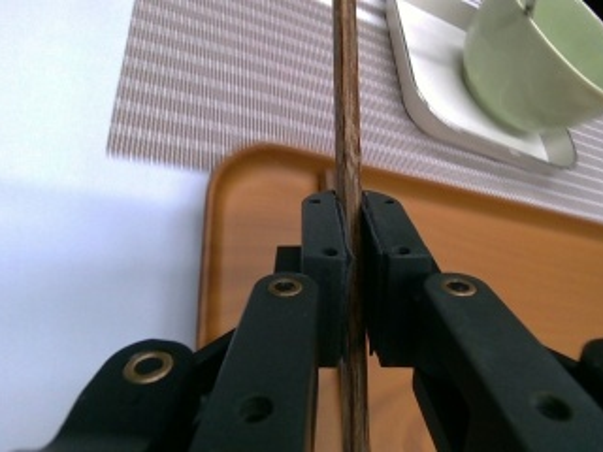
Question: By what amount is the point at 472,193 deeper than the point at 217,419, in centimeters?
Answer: The point at 472,193 is more remote from the camera than the point at 217,419 by 17.3 centimetres.

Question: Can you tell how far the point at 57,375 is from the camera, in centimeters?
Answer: Relative to the camera, the point at 57,375 sits at a depth of 11.7 centimetres.

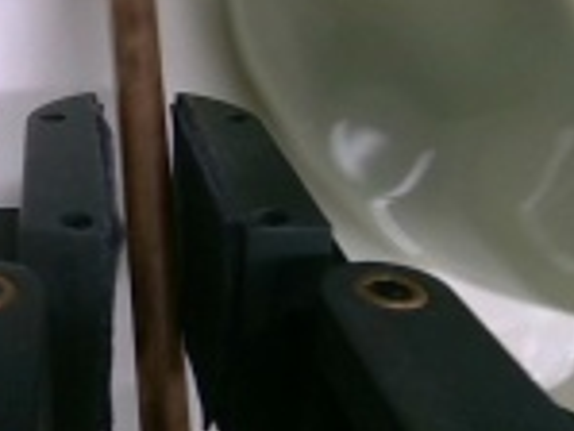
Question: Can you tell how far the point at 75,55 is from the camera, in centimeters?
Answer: Relative to the camera, the point at 75,55 sits at a depth of 11.7 centimetres.

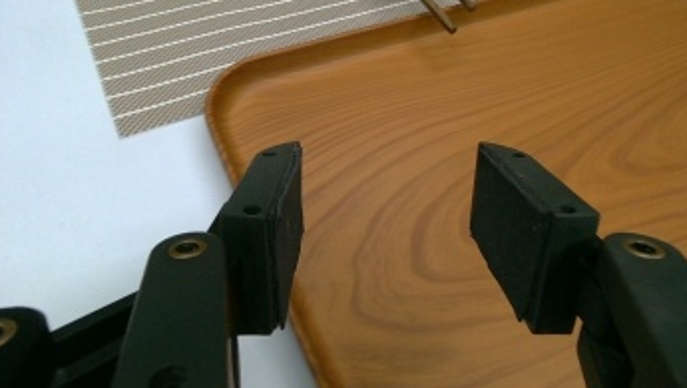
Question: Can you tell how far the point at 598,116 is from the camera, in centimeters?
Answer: Relative to the camera, the point at 598,116 sits at a depth of 22.2 centimetres.

